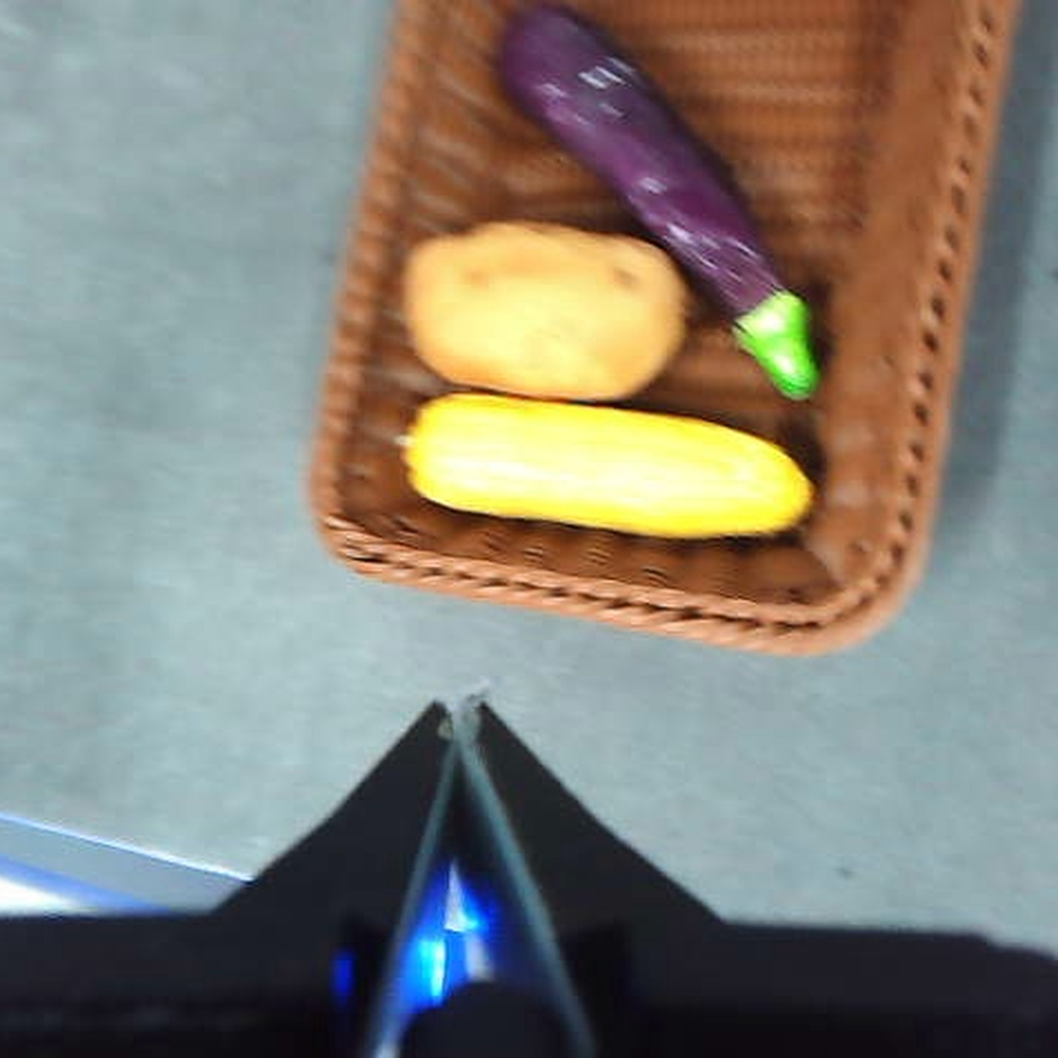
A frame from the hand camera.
Question: The spot occupied by the purple eggplant at <647, 174> is where the brown wicker basket at <899, 336> needs to end up; what move in the camera's left/right, up/down and forward/back directions gets it there?
Answer: left 6.6 cm / up 6.2 cm / forward 4.1 cm

Question: Against the brown wicker basket at <899, 336>, is the yellow corn cob at <610, 465> positioned right or left in this shot?
Answer: left

Question: To place the orange-brown potato at <545, 307> at the brown wicker basket at <899, 336>, which direction across the image would it travel, left or right?
Answer: right

Question: Is the orange-brown potato at <545, 307> narrow enough to go between the gripper's fingers at their full opening of 4 cm? (Y/N)
Answer: N

Question: Is the yellow corn cob at <610, 465> too wide for gripper fingers that max out at 8 cm? (Y/N)
Answer: N

